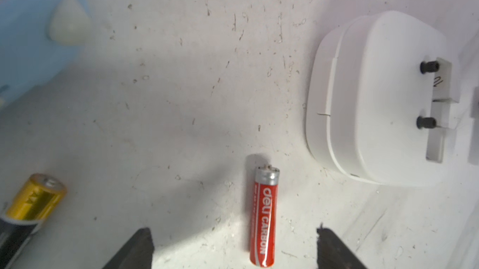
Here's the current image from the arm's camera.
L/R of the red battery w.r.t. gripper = right
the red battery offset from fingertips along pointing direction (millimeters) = 28
